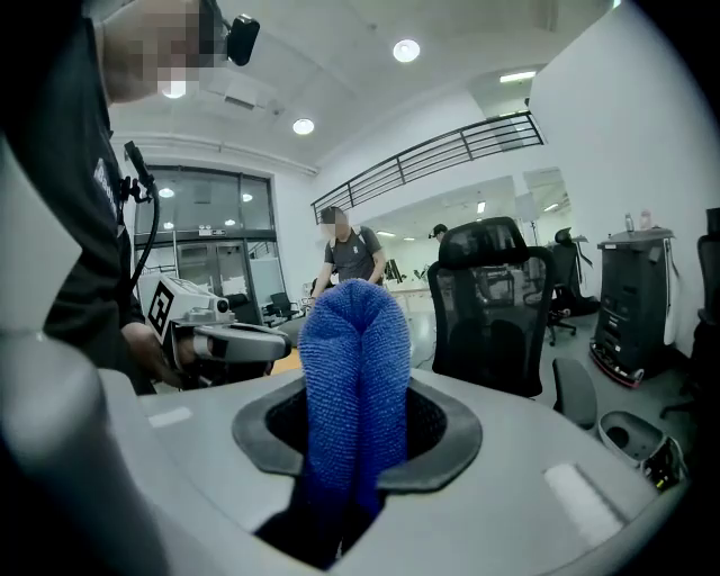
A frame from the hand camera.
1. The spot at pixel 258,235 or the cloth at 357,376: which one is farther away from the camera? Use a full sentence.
Of the spot at pixel 258,235 and the cloth at 357,376, the camera is farther from the spot at pixel 258,235.
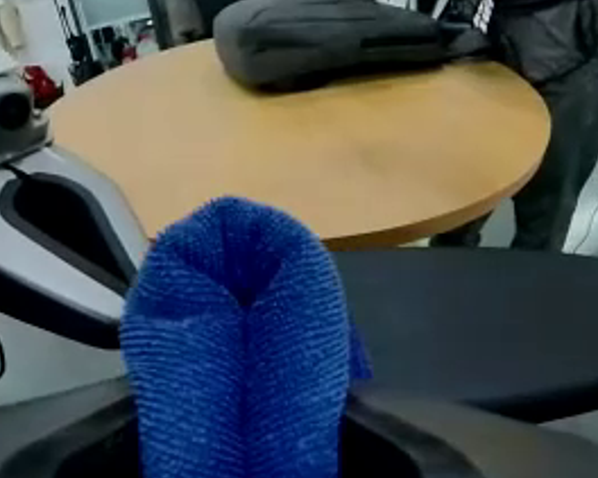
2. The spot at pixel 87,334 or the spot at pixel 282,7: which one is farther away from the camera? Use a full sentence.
Of the spot at pixel 87,334 and the spot at pixel 282,7, the camera is farther from the spot at pixel 282,7.
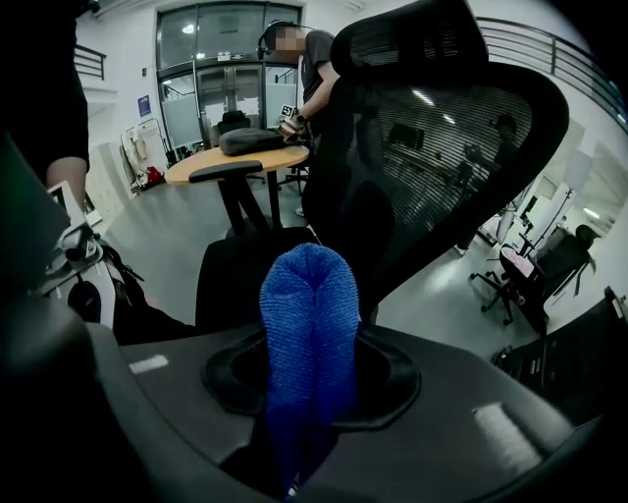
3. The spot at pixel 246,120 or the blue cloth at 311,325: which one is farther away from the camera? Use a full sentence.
Of the spot at pixel 246,120 and the blue cloth at 311,325, the camera is farther from the spot at pixel 246,120.
